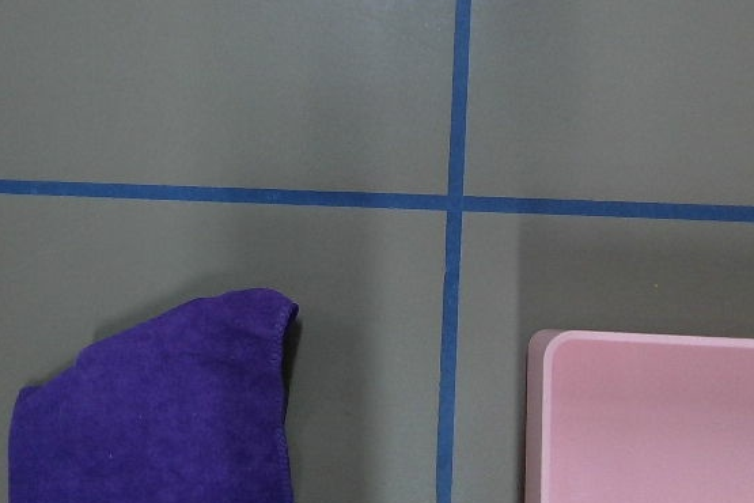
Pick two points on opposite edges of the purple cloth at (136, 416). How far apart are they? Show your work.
Physical size ~ 18.1 cm
Opposite edges: (14, 416), (283, 416)
Apparent size = 283 - 14 = 269 px
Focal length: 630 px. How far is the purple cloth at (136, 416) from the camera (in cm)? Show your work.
Depth = focal length * physical size / apparent size = 630 * 18.1 / 269 = 42.4 cm
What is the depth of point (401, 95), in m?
0.420
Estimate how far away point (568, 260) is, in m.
0.400
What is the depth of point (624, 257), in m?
0.397
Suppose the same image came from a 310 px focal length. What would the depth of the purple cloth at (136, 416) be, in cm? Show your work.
Depth = focal length * physical size / apparent size = 310 * 18.1 / 269 = 20.9 cm
